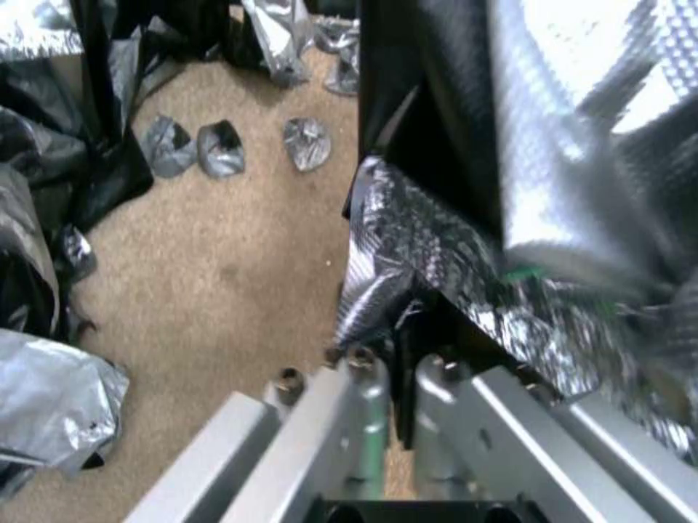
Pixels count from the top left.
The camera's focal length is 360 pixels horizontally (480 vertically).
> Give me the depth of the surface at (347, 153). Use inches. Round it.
16 inches
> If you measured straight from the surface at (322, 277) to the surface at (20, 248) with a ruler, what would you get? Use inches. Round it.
9 inches
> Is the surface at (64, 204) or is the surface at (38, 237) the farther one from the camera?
The surface at (64, 204)
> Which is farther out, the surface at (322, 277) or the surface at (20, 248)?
The surface at (322, 277)
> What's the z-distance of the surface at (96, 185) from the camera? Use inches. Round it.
13 inches
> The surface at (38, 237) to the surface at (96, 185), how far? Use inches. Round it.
3 inches
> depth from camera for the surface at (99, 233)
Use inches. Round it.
13 inches
